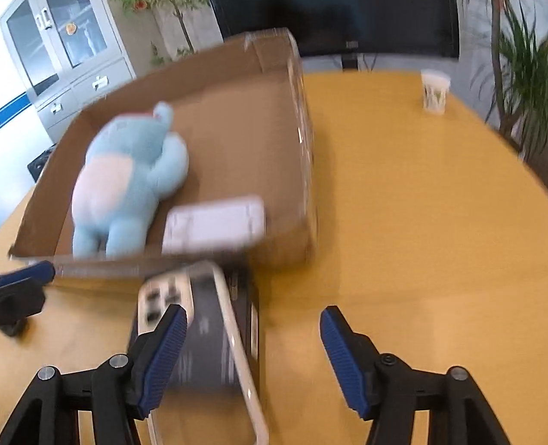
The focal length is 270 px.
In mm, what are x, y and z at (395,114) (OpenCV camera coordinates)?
(250, -218, 464)

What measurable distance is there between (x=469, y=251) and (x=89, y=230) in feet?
1.402

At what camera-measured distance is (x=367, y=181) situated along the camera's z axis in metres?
0.331

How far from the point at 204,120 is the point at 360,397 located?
0.397 meters

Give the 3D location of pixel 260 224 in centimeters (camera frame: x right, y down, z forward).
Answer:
(-1.2, 0.2, 24.0)

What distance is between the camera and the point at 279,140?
0.320 m

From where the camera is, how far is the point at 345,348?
0.295 feet

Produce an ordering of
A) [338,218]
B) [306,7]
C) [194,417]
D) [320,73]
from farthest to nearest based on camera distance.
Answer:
[306,7], [320,73], [338,218], [194,417]

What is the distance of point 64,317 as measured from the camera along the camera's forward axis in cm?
24.9

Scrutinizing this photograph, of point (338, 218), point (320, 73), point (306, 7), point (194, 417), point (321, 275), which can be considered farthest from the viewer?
point (306, 7)

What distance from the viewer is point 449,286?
0.209m

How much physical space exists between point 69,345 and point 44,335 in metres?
0.065

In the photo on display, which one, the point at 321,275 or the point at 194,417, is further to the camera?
the point at 321,275

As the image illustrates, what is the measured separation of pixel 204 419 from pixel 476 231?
0.339m

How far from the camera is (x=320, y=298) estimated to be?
23.0cm

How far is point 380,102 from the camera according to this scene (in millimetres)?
519

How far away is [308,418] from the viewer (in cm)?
15.8

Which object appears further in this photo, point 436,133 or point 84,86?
point 84,86

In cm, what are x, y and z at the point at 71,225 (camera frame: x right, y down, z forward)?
(-33.4, 0.2, 34.4)

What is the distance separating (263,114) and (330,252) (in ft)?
0.703

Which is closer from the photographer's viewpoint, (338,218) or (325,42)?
(338,218)

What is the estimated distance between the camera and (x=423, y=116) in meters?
0.453

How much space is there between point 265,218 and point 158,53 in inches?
54.44
